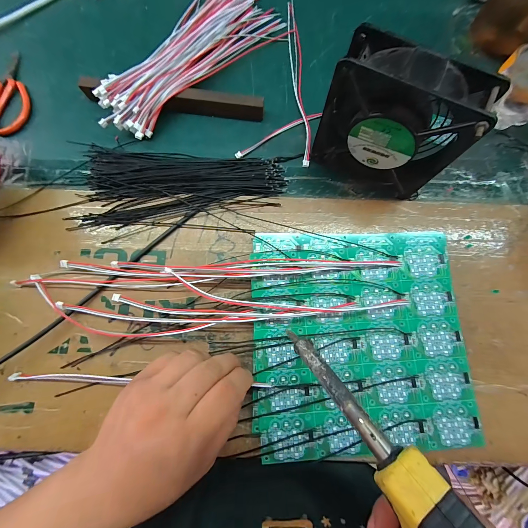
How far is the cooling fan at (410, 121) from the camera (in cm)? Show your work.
Endpoints: (336, 63), (495, 125)
Actual size ~ 15.9 cm
Size in the image = sqrt((495 - 336)**2 + (125 - 63)**2) = 171 px
Focal length ~ 250 px
Depth = focal length * actual size / size in the image = 250 * 15.9 / 171 = 23.2 cm
